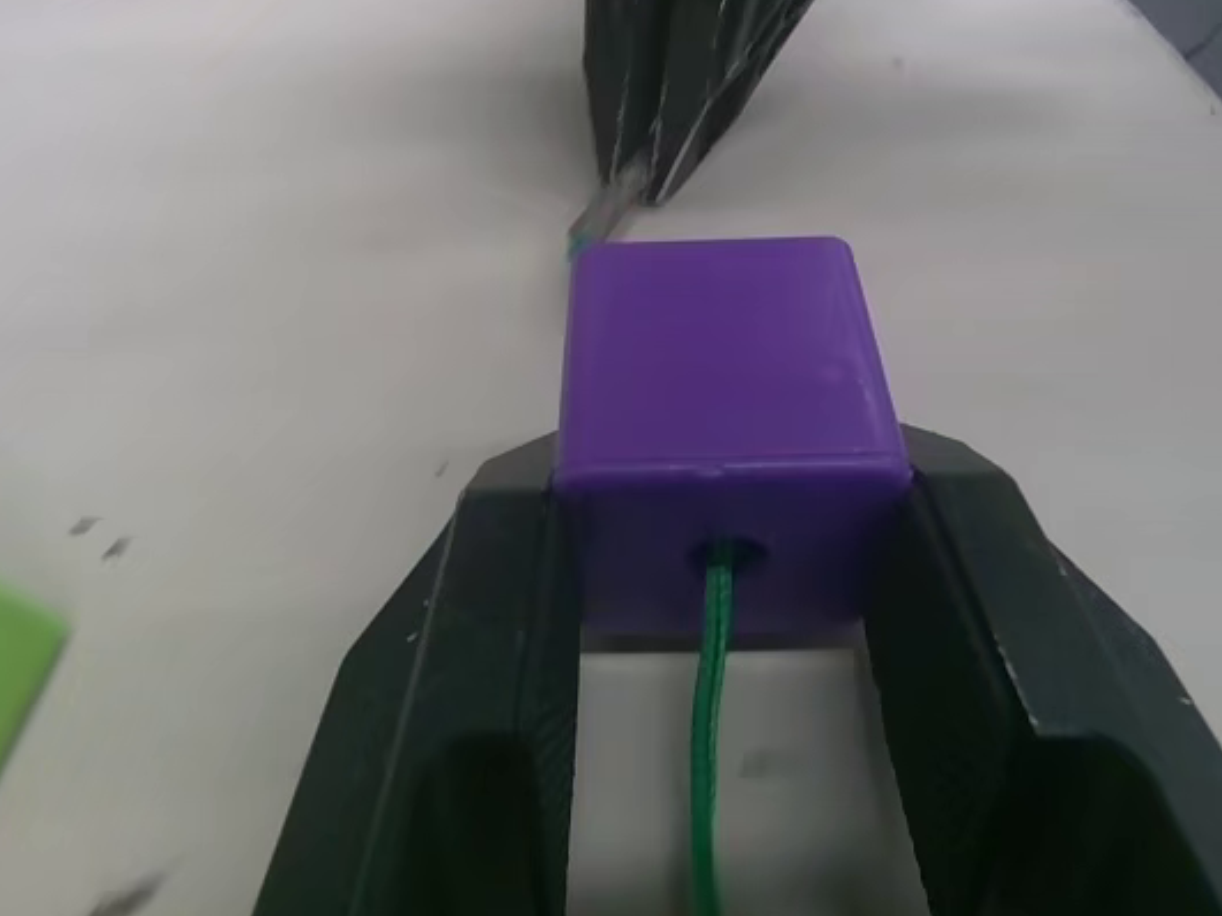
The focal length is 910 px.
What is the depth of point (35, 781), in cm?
8.9
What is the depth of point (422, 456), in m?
0.112
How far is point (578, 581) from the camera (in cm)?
8.2
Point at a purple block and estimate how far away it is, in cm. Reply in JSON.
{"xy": [730, 385], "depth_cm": 8.0}
